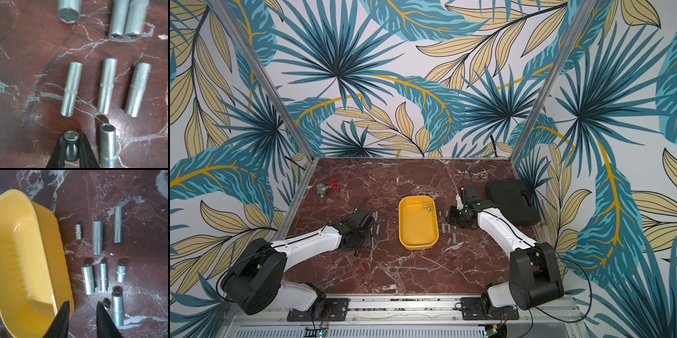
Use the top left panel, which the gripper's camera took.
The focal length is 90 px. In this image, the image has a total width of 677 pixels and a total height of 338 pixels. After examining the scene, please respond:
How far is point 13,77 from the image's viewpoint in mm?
80

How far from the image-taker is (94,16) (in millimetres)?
86

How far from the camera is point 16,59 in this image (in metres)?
0.079

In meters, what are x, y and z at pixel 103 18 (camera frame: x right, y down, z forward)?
(0.017, -0.055, 0.088)

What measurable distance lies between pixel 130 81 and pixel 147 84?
1.8 cm

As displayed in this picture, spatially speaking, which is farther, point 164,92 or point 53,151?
point 164,92

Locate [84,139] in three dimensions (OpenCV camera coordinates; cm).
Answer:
(0.0, 4.6, 8.4)

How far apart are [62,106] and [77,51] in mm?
50

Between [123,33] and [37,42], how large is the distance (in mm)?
74

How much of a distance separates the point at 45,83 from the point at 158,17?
0.119m

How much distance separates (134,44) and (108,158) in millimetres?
104

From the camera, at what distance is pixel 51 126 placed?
0.093m

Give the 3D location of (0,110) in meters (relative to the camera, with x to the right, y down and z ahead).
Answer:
(-0.080, 0.024, 0.082)

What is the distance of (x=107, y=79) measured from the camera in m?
0.086

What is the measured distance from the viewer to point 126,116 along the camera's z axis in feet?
0.346

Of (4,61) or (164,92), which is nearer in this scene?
(4,61)

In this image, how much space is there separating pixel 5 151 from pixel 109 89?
0.390 feet

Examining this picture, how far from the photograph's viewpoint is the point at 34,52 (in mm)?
81

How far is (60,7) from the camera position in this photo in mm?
66

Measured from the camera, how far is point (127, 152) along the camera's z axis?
4.38 inches

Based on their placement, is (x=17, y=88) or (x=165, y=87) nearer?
(x=17, y=88)
